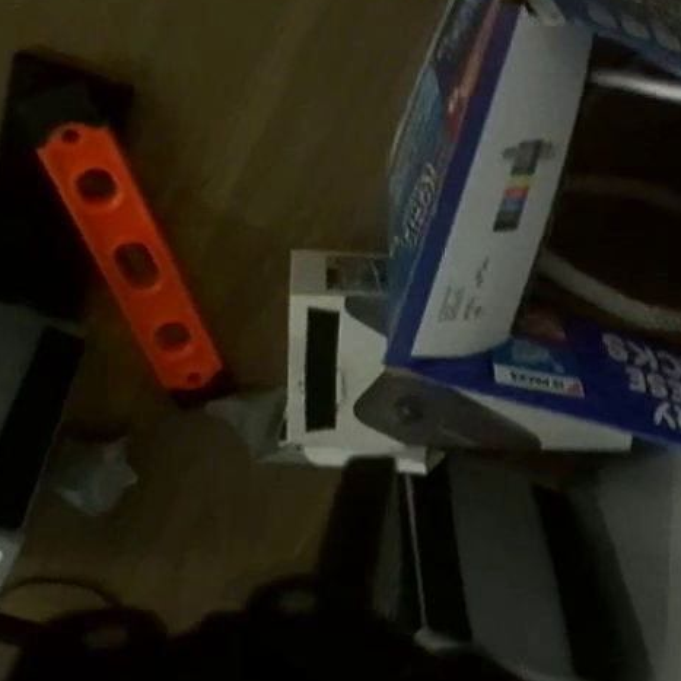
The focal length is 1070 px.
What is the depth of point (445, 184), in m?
0.428
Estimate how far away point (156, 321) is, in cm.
67.6
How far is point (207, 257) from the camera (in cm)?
68.7
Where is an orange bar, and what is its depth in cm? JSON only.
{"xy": [82, 156], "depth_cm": 60.5}
